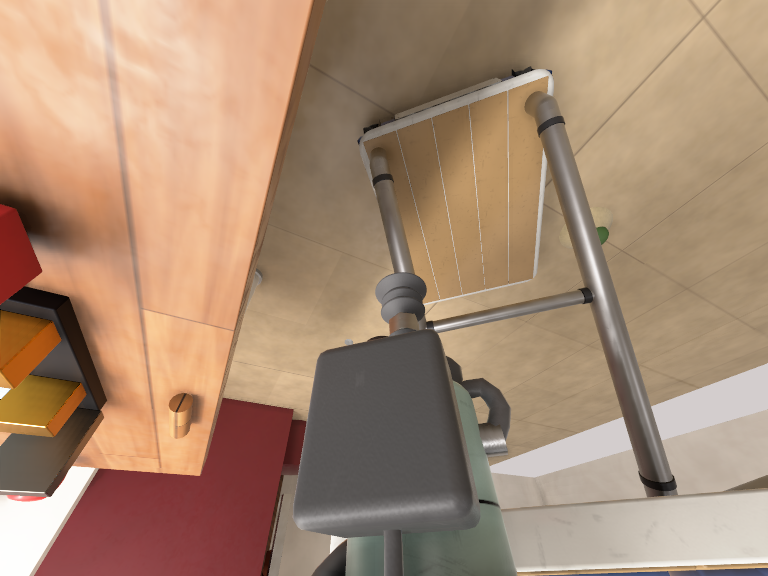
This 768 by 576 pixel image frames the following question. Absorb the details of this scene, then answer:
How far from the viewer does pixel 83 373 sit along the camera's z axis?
1.230 ft

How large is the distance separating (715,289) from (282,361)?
2.415 metres

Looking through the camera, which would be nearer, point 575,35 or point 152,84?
point 152,84

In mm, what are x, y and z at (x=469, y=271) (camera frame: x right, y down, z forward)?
(338, -65, 1104)

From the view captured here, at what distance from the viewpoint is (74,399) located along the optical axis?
38.4cm

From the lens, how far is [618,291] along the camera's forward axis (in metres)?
1.415

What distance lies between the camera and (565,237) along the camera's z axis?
3.787 feet

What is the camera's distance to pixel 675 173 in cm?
99.4

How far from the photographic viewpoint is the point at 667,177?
1004mm

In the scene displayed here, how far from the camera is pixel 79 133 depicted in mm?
193

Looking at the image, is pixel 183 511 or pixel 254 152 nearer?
pixel 254 152

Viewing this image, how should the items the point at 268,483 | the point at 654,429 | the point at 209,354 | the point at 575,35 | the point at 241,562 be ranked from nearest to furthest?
the point at 209,354 < the point at 654,429 < the point at 575,35 < the point at 241,562 < the point at 268,483

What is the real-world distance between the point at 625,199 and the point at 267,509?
255.5 cm

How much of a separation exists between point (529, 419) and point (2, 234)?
3.159 metres

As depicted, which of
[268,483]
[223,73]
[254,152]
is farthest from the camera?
[268,483]

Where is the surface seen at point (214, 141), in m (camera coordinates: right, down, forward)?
(-0.121, -0.104, 0.199)

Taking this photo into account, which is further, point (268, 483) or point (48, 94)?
point (268, 483)

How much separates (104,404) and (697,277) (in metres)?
2.211

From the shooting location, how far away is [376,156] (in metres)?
0.728

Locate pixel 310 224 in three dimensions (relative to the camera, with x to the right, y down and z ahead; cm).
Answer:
(-28.9, -25.0, 109.7)

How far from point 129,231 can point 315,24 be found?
228mm

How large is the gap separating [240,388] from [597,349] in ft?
8.016

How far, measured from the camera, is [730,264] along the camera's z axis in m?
1.307
